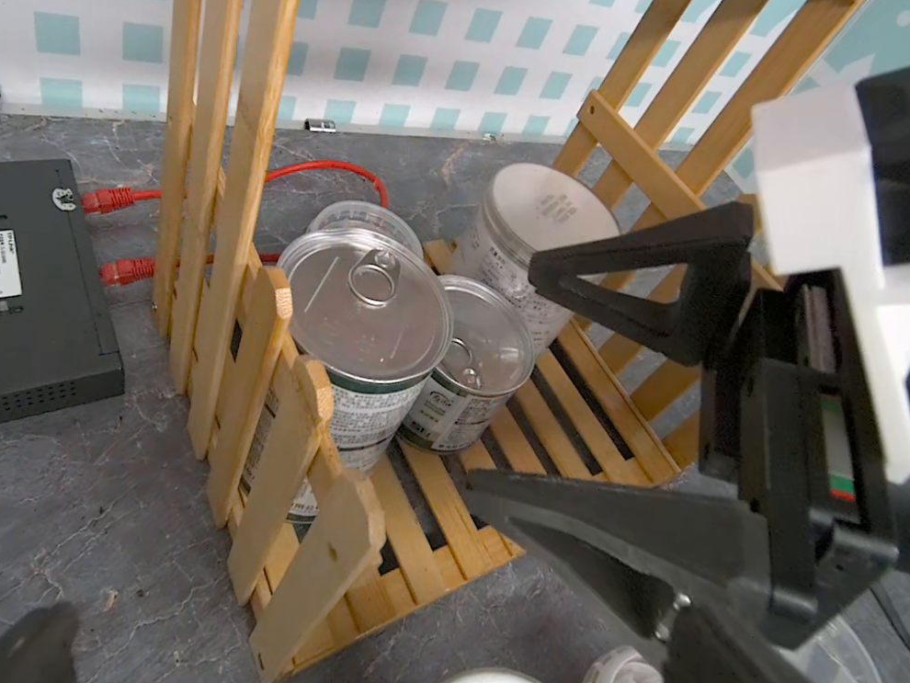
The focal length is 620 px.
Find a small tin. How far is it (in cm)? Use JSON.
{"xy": [488, 363], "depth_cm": 33.0}
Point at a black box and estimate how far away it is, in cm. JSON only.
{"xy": [4, 344], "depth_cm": 31.0}
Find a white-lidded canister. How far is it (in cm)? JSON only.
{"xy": [537, 206], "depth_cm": 36.3}
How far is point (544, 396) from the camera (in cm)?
42.3
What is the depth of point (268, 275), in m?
0.198
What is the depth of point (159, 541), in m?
0.299
